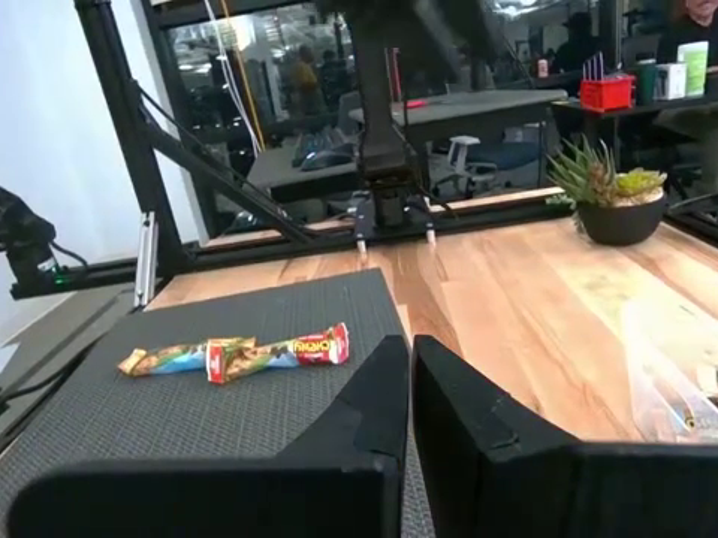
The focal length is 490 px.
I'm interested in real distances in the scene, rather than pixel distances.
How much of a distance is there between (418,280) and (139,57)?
3627 mm

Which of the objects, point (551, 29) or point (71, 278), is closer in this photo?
point (71, 278)

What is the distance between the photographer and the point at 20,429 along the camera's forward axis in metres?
0.443

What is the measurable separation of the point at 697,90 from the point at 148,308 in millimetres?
2593

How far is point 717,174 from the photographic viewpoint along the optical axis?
2906 millimetres

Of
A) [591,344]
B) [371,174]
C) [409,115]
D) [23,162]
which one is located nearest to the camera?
[591,344]

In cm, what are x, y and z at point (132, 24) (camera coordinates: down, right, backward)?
(-174.7, -161.9, -339.8)

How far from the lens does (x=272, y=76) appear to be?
3.589 m

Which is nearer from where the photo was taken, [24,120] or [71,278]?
[71,278]

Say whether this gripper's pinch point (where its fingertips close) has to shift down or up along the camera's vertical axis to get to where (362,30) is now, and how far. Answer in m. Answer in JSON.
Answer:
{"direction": "up", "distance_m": 0.178}

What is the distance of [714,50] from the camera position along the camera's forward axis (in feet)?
8.309

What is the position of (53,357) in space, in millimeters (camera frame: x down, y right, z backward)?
(528, -1813, -2819)

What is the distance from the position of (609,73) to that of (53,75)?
3.436 m

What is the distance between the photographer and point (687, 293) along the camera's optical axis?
0.475m

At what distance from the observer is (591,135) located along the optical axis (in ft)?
8.189

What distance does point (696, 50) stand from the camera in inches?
85.49

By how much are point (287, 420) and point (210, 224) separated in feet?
13.368

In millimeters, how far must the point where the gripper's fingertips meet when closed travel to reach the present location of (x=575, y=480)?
72

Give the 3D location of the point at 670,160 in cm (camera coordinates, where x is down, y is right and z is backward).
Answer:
(-69.7, 200.6, -304.7)

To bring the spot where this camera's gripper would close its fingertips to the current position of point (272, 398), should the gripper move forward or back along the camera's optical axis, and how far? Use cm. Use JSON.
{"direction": "forward", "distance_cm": 30.9}

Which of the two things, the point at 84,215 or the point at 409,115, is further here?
the point at 84,215

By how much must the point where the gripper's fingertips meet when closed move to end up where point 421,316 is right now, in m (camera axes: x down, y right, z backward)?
(0.033, 0.057, -0.416)

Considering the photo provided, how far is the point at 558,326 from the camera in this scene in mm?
460

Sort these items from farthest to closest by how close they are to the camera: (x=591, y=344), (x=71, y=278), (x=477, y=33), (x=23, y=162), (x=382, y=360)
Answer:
(x=23, y=162) → (x=71, y=278) → (x=591, y=344) → (x=477, y=33) → (x=382, y=360)

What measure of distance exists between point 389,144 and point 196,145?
31.7 centimetres

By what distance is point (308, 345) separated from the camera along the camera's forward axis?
45.6 cm

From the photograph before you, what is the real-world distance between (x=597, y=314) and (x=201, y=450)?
383mm
